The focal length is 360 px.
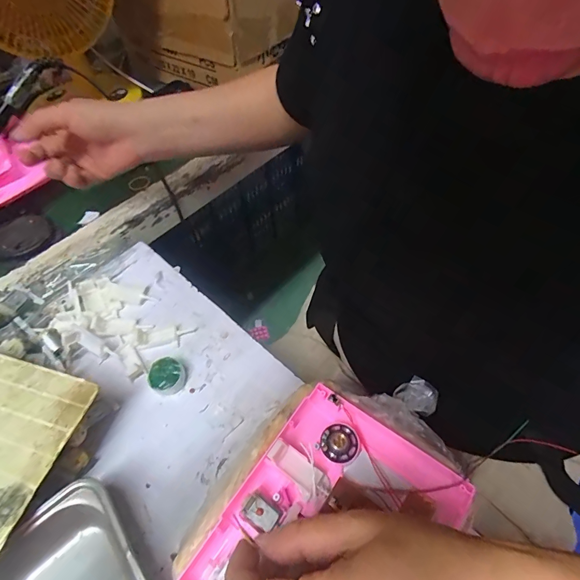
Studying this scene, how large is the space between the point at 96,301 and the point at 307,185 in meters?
0.975

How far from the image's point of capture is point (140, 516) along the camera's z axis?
0.289 metres

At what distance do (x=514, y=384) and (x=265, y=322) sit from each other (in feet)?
2.894

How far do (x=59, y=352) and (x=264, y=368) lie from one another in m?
0.202

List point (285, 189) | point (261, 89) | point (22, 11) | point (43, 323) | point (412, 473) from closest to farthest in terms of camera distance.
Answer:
point (412, 473), point (43, 323), point (261, 89), point (22, 11), point (285, 189)

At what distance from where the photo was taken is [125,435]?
32.2 cm

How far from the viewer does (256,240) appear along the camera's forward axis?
1187 mm

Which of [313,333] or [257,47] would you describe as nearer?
[313,333]

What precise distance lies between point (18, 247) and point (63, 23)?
0.330 meters

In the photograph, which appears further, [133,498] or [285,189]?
[285,189]

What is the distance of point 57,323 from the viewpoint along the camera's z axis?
1.235 feet

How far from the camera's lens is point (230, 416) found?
12.85 inches

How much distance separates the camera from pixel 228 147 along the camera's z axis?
437mm

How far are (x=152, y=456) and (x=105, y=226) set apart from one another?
0.295m

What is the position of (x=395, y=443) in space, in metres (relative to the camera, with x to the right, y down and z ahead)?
(0.082, 0.118, 0.275)

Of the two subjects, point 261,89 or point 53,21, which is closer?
point 261,89

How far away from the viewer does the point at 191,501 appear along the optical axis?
29.0cm

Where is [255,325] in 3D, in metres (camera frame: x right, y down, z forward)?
(-0.114, 0.118, 1.166)

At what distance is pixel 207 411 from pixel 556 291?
36.6 centimetres

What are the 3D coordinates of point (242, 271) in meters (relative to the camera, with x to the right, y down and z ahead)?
(-0.155, -0.062, 1.165)

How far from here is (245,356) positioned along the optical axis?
1.190 ft

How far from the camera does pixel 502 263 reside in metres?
0.404

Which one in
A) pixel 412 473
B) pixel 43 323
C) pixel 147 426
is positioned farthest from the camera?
pixel 43 323
